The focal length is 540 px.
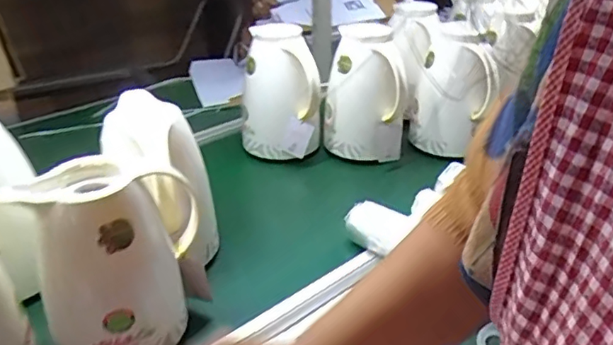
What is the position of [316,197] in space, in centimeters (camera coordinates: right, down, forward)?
(1.9, 4.7, 100.9)

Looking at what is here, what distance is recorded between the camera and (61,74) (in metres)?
2.658

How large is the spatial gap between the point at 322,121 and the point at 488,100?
324 millimetres

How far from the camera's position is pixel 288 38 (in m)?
1.061

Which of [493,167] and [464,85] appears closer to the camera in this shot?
[493,167]

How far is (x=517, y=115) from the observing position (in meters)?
0.340

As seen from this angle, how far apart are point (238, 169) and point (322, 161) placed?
0.191m

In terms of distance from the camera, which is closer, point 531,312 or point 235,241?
point 531,312

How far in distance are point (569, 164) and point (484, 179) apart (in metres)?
0.131

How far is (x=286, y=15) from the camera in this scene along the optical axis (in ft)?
4.986

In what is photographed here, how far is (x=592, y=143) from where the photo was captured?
10.17 inches

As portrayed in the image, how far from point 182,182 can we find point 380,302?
349mm

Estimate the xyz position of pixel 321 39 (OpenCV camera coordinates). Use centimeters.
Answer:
(3.9, -34.4, 141.3)

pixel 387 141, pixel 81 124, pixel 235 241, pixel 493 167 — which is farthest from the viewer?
pixel 81 124

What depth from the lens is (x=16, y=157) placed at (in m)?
0.759

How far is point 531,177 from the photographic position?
0.288 meters

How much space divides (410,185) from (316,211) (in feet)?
0.704

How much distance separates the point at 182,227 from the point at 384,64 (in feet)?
1.736

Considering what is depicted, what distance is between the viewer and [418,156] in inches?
44.09

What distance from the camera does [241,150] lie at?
3.676 ft

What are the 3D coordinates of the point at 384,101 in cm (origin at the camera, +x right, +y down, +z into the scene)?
(15.2, -13.9, 106.7)

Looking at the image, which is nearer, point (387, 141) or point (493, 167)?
point (493, 167)

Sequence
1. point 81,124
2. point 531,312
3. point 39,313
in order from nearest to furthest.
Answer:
point 531,312, point 39,313, point 81,124
